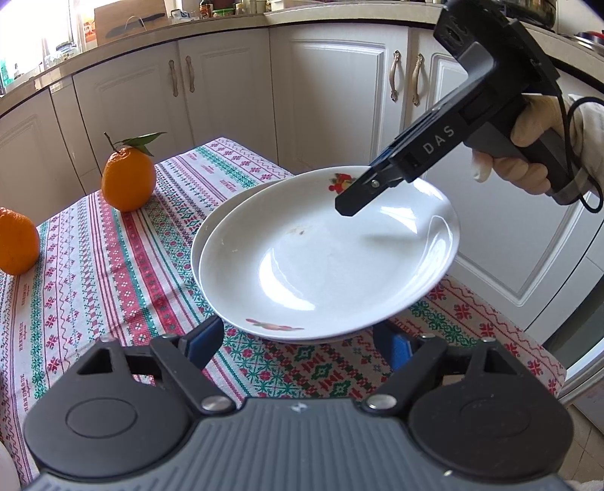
How far do you reckon the point at (262, 104) is from the point at (515, 159)?
Options: 3139 mm | 1113 mm | 1869 mm | 5272 mm
1113 mm
I'd like the distance from the camera to the point at (262, 104).
Options: 1922 mm | 3476 mm | 1063 mm
1063 mm
Work out how far the point at (527, 319) is from the camera's viewpoint.
Options: 2789 mm | 277 mm | 1292 mm | 598 mm
598 mm
Say the depth of the point at (248, 74).
Options: 488 mm | 938 mm
938 mm
how far apart the point at (248, 74) and the point at (264, 278)
Options: 639 mm | 1065 mm | 383 mm
1065 mm
depth from camera for the point at (515, 148)
Options: 68 mm | 150 mm
150 mm
